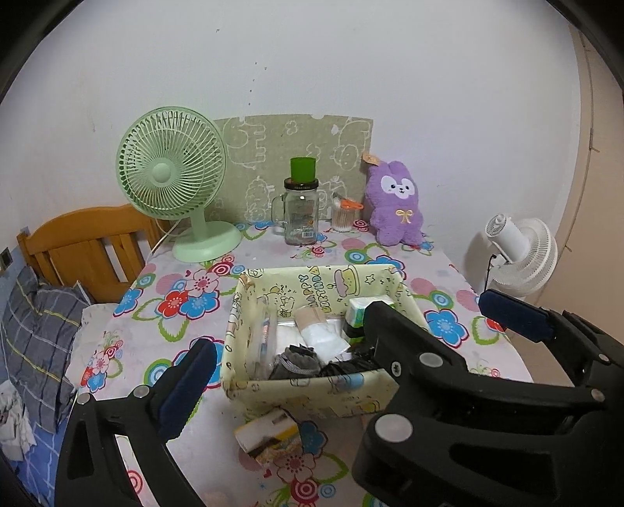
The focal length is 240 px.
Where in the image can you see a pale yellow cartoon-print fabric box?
(312,393)

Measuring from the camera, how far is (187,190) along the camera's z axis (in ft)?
1.153

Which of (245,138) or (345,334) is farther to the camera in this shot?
(245,138)

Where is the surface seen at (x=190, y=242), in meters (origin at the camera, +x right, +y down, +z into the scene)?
(-0.285, -0.068, 0.495)

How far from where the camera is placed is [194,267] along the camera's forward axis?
45.3cm

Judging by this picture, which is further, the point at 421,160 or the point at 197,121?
the point at 421,160

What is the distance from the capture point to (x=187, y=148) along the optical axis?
0.304m

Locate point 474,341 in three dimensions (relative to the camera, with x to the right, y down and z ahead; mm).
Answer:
(254, 110, 309)

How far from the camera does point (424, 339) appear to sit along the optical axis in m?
0.071

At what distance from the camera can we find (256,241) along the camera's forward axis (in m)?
0.539

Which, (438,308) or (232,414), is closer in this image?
(232,414)

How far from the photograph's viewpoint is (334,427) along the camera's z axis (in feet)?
0.726

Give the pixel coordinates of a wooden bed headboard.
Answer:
[86, 249]

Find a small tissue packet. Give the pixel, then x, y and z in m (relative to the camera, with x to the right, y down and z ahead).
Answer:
(268, 432), at (-0.036, 0.126, 0.156)

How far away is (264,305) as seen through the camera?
304 mm

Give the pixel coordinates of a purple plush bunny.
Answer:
(396, 202)

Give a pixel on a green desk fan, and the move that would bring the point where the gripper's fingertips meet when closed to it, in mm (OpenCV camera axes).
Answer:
[176,187], offset (-231, -178, 204)

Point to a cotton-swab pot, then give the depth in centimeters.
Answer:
(343,215), 56.3 centimeters

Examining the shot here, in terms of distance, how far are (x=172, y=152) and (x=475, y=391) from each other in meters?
0.428

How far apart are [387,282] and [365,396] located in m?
0.155

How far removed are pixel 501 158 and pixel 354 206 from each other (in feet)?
1.946

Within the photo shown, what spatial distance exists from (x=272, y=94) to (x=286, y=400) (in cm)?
58.9

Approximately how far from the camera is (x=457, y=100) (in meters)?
0.455
